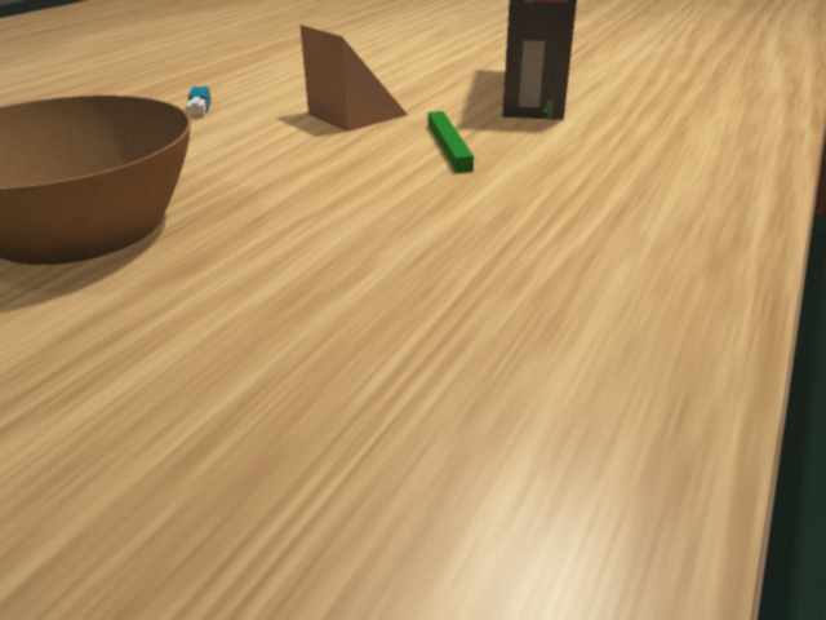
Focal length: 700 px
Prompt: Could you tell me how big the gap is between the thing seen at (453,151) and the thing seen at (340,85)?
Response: 0.029 metres

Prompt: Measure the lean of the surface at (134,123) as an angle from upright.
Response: 23 degrees

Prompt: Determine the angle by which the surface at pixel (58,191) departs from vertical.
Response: 15 degrees

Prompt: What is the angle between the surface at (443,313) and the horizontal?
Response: 0 degrees

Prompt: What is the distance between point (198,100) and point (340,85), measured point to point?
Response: 0.120 metres

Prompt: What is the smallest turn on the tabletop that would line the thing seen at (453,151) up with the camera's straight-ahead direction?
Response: 10 degrees

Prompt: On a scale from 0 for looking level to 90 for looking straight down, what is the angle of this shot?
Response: 33 degrees

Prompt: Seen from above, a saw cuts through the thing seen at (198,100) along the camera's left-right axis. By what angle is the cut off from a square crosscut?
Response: 7 degrees

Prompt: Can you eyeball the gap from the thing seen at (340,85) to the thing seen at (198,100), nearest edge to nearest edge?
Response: 0.079 metres

